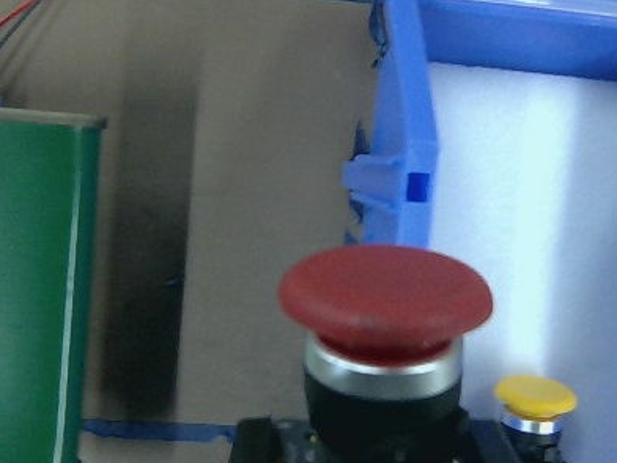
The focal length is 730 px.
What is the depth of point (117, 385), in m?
0.379
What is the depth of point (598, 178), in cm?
37.1
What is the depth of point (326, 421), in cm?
13.5
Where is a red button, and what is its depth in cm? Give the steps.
Pixel: (384, 304)
Endpoints: (282, 304), (491, 304)
Apparent size = 491 - 282 = 209 px
True size: about 3.8 cm
Depth = focal length * true size / apparent size = 730 * 3.8 / 209 = 13.3 cm
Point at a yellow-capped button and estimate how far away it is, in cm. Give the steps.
Pixel: (539, 399)
Endpoints: (498, 397), (576, 397)
Apparent size = 576 - 498 = 78 px
True size: about 3.8 cm
Depth = focal length * true size / apparent size = 730 * 3.8 / 78 = 35.6 cm
